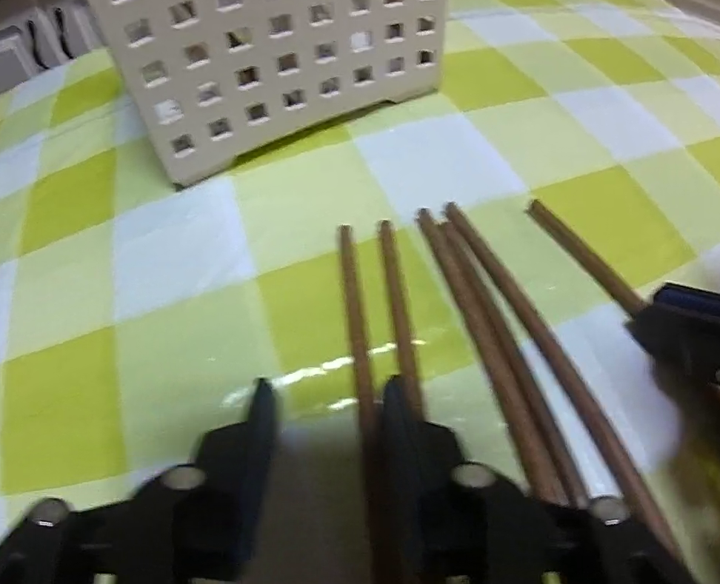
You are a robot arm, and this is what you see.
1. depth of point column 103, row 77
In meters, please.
The distance between the lens and point column 103, row 77 is 0.263 m.
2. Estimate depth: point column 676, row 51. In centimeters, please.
The estimated depth of point column 676, row 51 from the camera is 25.7 cm.
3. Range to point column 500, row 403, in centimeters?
Point column 500, row 403 sits 12.9 cm from the camera.
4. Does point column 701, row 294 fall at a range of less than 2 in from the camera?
no
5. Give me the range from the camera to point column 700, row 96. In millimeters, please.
The z-distance from the camera to point column 700, row 96 is 222 mm.
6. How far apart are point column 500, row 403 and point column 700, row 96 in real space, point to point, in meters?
Between point column 500, row 403 and point column 700, row 96, the distance is 0.265 m.
